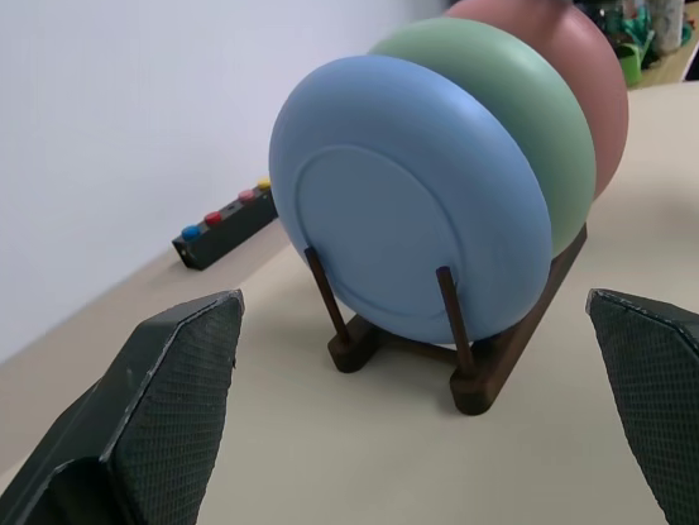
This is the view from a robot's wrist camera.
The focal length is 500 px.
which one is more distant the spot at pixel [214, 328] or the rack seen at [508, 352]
the rack seen at [508, 352]

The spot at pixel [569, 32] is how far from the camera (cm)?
31.0 cm

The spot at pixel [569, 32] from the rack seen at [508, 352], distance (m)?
0.207 m

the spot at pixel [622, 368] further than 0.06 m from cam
yes

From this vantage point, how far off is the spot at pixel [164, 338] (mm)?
73 mm

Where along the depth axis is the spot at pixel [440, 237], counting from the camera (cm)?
25.3 cm

